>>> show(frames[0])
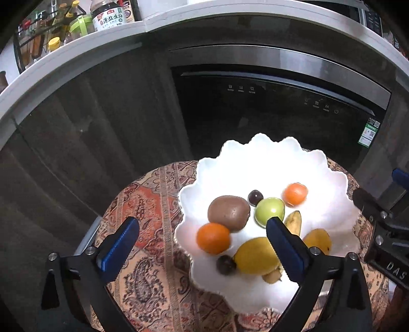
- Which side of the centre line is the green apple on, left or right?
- right
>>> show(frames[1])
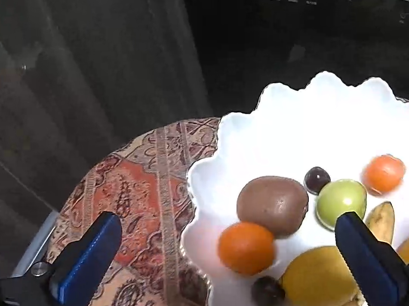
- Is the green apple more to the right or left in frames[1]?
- right
